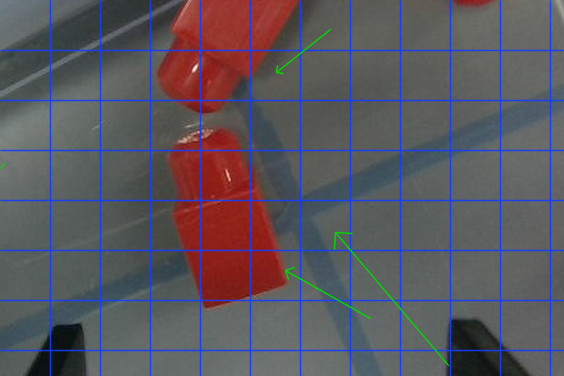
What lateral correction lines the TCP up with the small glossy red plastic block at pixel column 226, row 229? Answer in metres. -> 0.009 left
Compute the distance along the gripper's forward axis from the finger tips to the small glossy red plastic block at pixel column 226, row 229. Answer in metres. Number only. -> 0.043
